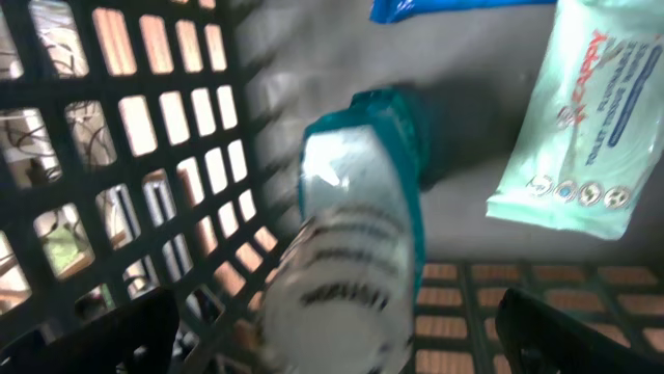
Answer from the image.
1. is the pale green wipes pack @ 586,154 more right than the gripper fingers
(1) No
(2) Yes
2
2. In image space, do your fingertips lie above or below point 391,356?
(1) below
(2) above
2
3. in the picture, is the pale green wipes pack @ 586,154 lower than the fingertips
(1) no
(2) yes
1
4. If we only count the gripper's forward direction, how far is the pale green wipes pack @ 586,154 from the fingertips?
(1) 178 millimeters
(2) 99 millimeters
2
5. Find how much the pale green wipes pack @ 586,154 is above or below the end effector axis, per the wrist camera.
Up 10 millimeters.
